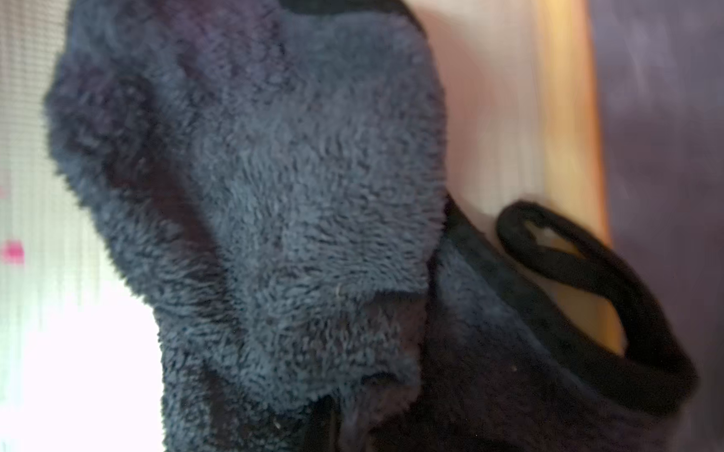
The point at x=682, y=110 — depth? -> 9.4 cm
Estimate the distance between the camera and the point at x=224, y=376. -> 9.5 cm
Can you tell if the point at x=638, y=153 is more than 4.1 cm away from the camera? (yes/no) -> Yes
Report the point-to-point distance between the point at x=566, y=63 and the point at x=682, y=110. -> 3.7 cm
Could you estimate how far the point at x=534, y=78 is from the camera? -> 10.2 cm
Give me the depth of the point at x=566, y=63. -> 10.1 cm
